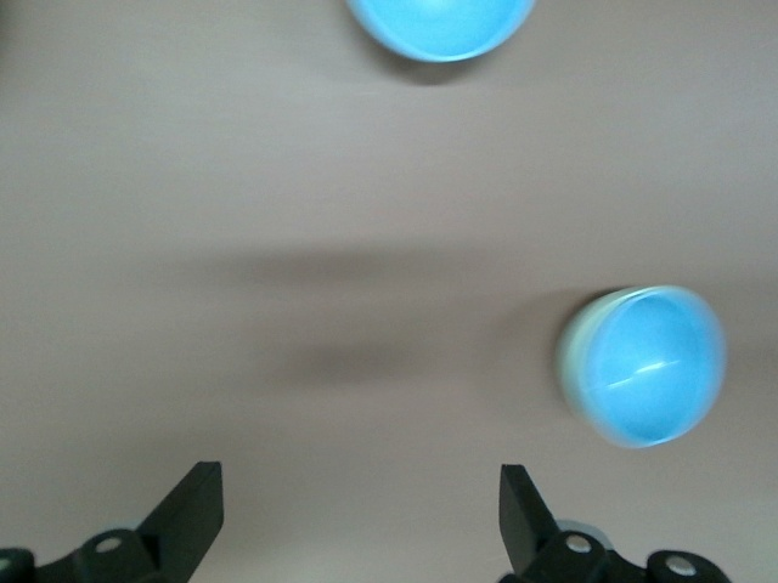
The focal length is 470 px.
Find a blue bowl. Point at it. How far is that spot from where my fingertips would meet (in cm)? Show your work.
Where the fingertips would meet: at (363, 474), depth ≈ 16.4 cm
Blue bowl: at (435, 30), depth ≈ 35.8 cm
Forward = object depth - fingertip depth = 35.8 - 16.4 = 19.4 cm
Right of the fingertips ≈ 4.3 cm
Down from the fingertips ≈ -26.6 cm
Straight-line distance = √(forward² + right² + down²) = √(19.4² + 4.3² + (-26.6)²) = 33.2 cm
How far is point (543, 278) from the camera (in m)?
0.443
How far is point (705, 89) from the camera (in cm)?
42.0
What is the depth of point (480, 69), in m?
0.386
